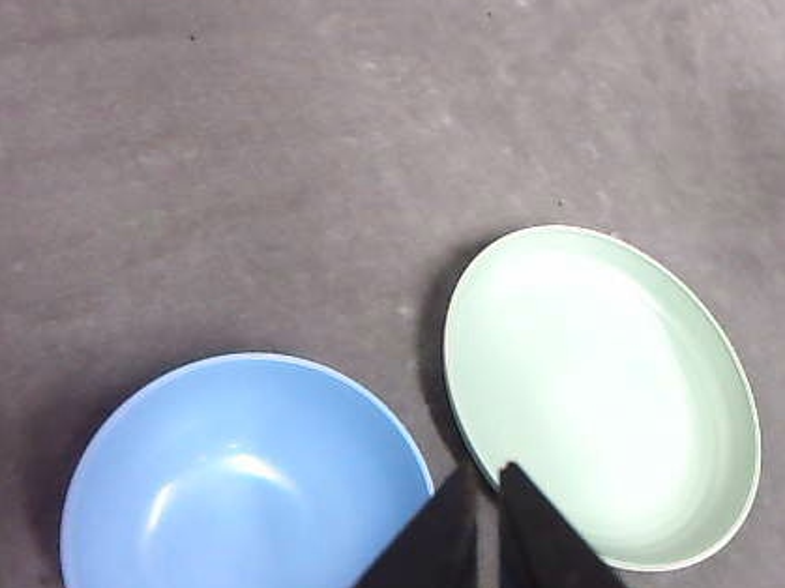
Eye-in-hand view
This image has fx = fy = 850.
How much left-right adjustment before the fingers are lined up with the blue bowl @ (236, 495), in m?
left by 0.107
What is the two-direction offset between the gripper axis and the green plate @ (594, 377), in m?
right by 0.058, then down by 0.147
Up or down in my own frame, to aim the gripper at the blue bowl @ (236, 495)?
down
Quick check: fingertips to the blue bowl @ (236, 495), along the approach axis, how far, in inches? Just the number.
7.9
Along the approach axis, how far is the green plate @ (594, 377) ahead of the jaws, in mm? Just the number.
329
